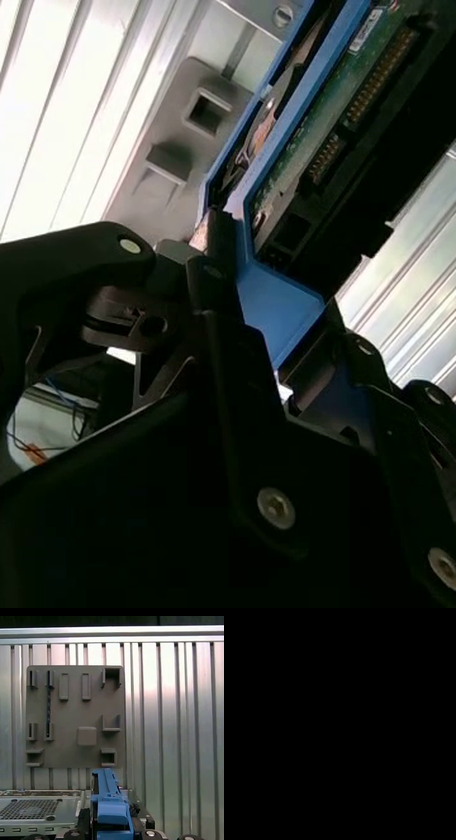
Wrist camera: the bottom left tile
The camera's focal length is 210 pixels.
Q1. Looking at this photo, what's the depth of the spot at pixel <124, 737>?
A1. It's 45.5 centimeters away.

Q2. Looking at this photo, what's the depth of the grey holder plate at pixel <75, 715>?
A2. It's 44.1 centimeters away.

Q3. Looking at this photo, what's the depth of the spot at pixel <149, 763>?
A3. It's 46.4 centimeters away.

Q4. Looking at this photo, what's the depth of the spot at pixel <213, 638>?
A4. It's 48.1 centimeters away.

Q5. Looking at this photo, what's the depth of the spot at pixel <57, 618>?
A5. It's 122.9 centimeters away.

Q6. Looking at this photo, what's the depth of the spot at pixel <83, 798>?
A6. It's 39.4 centimeters away.

